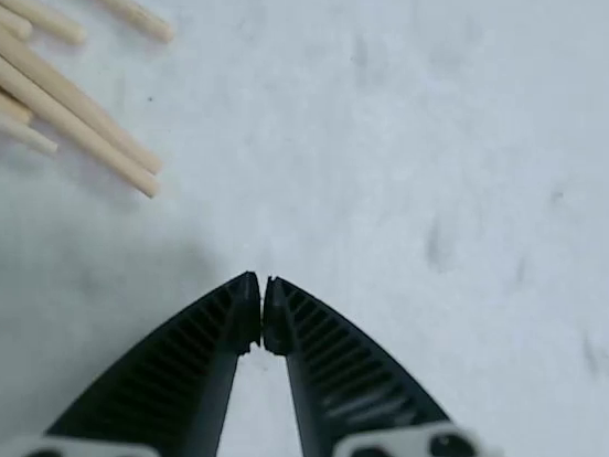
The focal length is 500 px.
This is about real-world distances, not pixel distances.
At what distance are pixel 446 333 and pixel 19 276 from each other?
0.490ft

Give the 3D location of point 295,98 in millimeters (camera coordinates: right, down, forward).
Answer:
(-3, -47, 180)

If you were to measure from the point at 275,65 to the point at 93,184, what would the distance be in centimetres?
7.5

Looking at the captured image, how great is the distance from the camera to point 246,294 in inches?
4.97

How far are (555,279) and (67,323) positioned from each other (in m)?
0.192

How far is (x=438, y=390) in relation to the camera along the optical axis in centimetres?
19.1

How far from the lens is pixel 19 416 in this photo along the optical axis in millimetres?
140

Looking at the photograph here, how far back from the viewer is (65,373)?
0.478 feet

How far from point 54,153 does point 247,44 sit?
74mm

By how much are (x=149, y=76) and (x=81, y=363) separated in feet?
0.304

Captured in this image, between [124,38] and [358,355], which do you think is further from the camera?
[124,38]

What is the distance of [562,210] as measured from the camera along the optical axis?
0.723ft

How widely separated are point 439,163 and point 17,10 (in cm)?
15.3

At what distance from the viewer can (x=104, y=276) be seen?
15.2 cm

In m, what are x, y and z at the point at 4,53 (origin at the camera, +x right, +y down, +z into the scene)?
(-0.084, -0.049, 0.139)

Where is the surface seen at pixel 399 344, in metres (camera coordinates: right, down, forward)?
(0.036, 0.044, 0.186)

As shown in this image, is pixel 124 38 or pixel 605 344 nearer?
pixel 124 38

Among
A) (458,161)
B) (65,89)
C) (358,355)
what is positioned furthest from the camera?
(458,161)

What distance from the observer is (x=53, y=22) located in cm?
14.8

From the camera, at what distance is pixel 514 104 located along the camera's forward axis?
21.4cm

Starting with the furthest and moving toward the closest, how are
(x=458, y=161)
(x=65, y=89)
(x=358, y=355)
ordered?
(x=458, y=161) → (x=65, y=89) → (x=358, y=355)

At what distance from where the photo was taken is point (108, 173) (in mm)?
155

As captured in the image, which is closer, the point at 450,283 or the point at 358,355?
the point at 358,355
